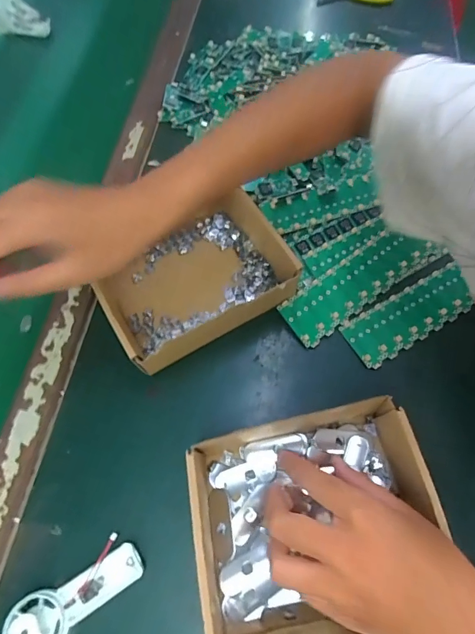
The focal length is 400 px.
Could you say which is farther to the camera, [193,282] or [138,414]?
[193,282]

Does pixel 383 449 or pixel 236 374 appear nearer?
pixel 383 449

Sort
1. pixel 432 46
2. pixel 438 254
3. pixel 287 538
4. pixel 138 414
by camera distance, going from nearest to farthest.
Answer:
pixel 287 538 → pixel 138 414 → pixel 438 254 → pixel 432 46

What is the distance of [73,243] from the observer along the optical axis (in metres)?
0.264

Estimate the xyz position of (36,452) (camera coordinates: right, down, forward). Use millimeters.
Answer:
(-169, 113, 353)

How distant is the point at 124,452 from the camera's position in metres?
0.347

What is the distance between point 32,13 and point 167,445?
667 millimetres

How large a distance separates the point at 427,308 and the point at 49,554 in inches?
15.20

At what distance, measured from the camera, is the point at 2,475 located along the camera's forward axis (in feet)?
1.134

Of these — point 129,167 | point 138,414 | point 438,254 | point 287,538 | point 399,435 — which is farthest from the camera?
point 129,167

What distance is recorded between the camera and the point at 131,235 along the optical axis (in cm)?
28.0

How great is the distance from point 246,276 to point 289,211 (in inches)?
3.72

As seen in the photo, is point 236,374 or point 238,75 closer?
point 236,374

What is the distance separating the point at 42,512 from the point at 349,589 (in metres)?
0.241

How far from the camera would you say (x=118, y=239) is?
275 mm

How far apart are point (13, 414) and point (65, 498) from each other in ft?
0.295

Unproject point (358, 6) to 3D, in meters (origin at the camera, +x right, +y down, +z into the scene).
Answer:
(0.195, -0.497, 0.610)

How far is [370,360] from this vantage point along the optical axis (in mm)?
367

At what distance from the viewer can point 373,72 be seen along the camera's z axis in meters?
0.321

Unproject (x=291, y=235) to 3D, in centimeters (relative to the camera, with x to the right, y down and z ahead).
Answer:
(5.9, -8.9, 42.4)

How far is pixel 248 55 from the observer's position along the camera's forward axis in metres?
0.541

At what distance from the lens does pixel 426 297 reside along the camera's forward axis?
1.282 feet

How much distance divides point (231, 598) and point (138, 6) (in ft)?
2.369
